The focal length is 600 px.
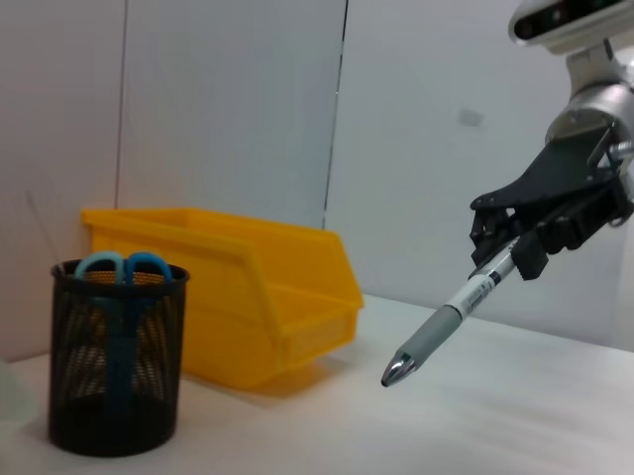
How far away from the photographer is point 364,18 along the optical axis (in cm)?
85.7

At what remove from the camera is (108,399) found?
1.171ft

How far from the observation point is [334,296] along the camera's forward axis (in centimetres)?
55.7

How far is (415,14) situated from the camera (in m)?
0.826

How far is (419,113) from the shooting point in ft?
2.732

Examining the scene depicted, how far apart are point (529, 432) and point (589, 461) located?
48mm

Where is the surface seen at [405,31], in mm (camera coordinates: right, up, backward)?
(131, 288, -834)

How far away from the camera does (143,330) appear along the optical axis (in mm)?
356

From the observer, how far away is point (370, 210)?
2.866 ft

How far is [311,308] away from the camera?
563 millimetres

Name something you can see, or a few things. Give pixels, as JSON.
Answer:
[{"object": "pen", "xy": [447, 322]}]

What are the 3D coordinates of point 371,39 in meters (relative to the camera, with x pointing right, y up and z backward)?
(0.087, 0.284, -0.855)

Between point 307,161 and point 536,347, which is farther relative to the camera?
point 307,161

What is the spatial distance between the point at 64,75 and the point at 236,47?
22.9 cm

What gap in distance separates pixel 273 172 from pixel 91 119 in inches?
11.42

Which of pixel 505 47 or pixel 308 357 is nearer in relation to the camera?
pixel 308 357

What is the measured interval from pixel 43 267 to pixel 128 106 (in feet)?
0.538
